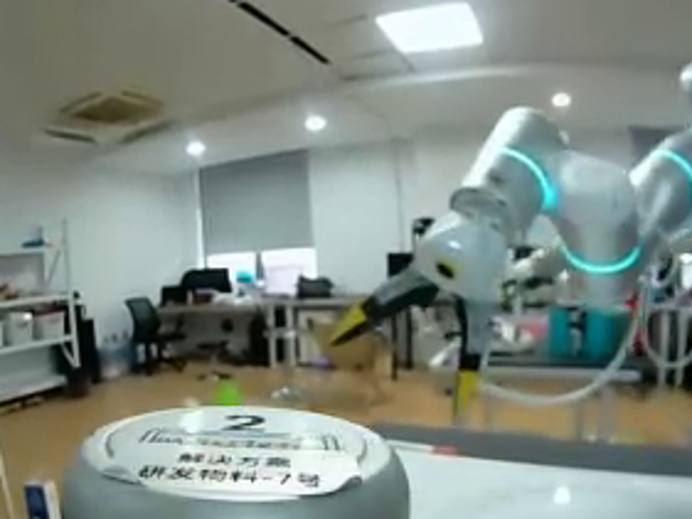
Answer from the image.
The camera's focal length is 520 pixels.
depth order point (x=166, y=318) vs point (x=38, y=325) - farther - Point (x=166, y=318).
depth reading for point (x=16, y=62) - 9.2 ft.
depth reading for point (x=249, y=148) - 18.9 ft.
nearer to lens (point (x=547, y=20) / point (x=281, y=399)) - Point (x=547, y=20).
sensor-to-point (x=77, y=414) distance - 12.1 ft.
